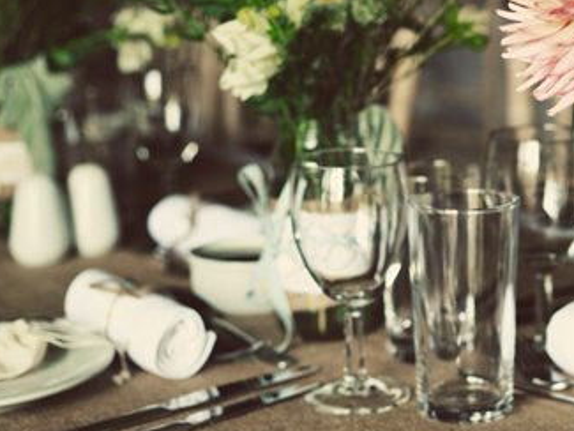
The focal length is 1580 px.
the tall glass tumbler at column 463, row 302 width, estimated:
6.2 cm
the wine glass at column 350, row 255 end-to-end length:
17.1 cm
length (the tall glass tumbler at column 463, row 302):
14.3 cm
